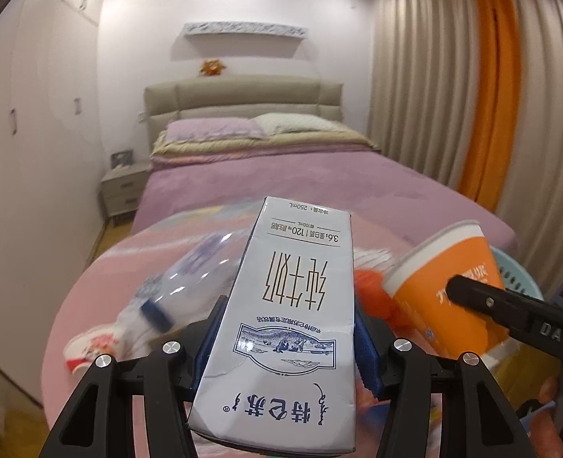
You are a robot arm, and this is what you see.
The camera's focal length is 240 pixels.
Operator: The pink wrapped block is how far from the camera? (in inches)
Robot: No pink wrapped block in this image.
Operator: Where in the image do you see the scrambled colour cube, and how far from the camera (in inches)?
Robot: Not visible.
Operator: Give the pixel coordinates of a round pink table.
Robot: (102, 293)
